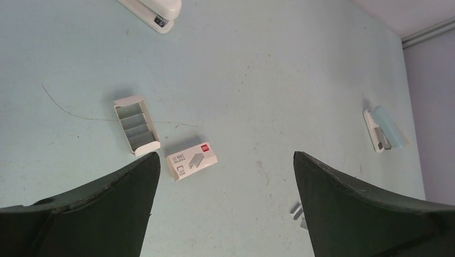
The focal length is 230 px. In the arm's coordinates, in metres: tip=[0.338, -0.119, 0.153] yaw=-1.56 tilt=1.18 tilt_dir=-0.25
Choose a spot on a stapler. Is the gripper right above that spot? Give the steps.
Stapler: at (156, 12)
Going straight down, the gripper lands at: (161, 168)
Gap right in the picture ≈ -0.027 m
Gap up in the picture ≈ 0.173 m
Picture right, in the arm's axes = (cos(yaw), sin(yaw)) = (cos(-1.56), sin(-1.56)) = (0.011, -1.000)
Picture up, in the arm's axes = (-sin(yaw), cos(yaw)) = (1.000, 0.011)
Move = gap right · picture right + gap up · picture up = -0.027 · (0.011, -1.000) + 0.173 · (1.000, 0.011) = (0.173, 0.029) m
New position = tip + move = (0.338, -0.119) + (0.173, 0.029) = (0.511, -0.090) m
Distance to move = √(0.173² + 0.029²) = 0.175 m
Lined up (within 0.02 m)? 0.175 ≥ 0.02, so no
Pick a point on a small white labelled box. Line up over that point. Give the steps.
Small white labelled box: at (193, 159)
Going straight down, the gripper lands at: (161, 168)
Gap right in the picture ≈ 0.031 m
Gap up in the picture ≈ 0.010 m
Picture right, in the arm's axes = (cos(yaw), sin(yaw)) = (cos(-1.56), sin(-1.56)) = (0.011, -1.000)
Picture up, in the arm's axes = (-sin(yaw), cos(yaw)) = (1.000, 0.011)
Move = gap right · picture right + gap up · picture up = 0.031 · (0.011, -1.000) + 0.010 · (1.000, 0.011) = (0.010, -0.031) m
New position = tip + move = (0.338, -0.119) + (0.010, -0.031) = (0.348, -0.150) m
Distance to move = √(0.010² + (-0.031)²) = 0.033 m
Lined up before the move (within 0.02 m)? 0.033 ≥ 0.02, so no
